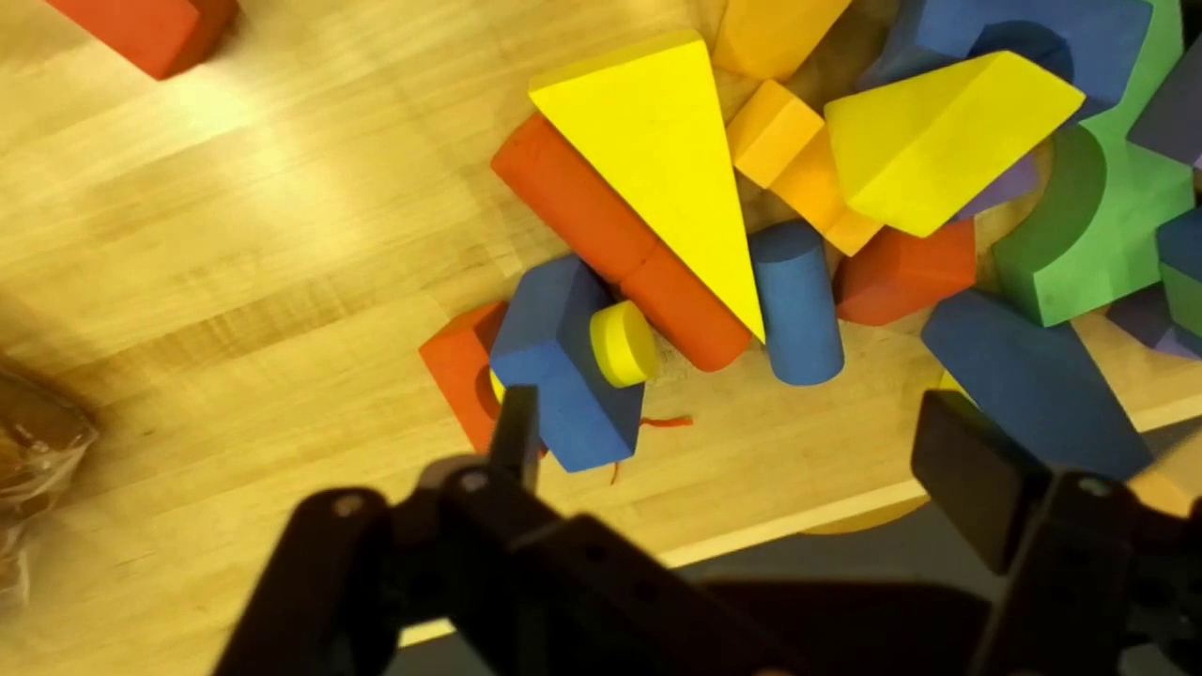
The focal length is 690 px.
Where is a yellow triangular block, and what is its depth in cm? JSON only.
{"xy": [936, 130], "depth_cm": 24.5}
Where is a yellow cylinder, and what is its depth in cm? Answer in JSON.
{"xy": [620, 330], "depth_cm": 31.1}
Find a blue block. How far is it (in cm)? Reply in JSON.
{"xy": [590, 411], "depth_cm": 31.1}
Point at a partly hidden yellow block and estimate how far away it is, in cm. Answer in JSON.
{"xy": [778, 123], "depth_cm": 28.9}
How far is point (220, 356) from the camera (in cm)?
38.4
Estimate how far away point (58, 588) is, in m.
0.477
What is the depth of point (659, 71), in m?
0.278
